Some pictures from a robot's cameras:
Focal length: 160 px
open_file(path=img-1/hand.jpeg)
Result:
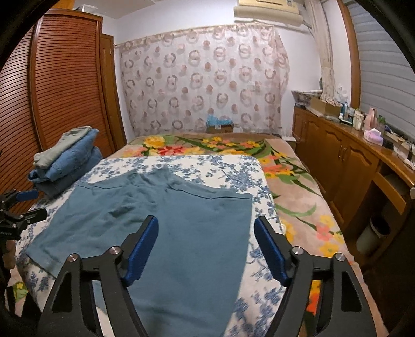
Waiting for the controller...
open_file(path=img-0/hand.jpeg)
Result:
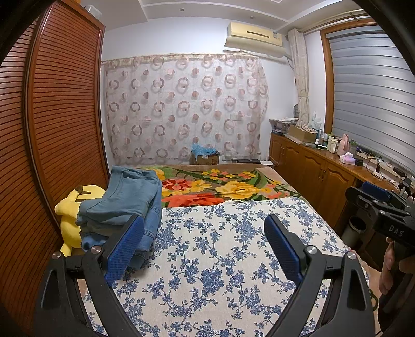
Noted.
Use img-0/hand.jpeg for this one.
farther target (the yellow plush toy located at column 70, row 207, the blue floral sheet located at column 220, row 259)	The yellow plush toy.
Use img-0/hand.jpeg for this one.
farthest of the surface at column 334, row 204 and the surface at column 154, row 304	The surface at column 334, row 204.
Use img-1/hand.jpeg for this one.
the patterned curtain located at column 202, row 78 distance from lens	1.96 m.
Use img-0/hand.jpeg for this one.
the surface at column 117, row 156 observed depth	2.28 m.
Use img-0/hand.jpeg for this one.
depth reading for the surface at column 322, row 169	1.40 m.
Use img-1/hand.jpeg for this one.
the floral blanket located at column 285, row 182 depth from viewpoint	0.79 m.
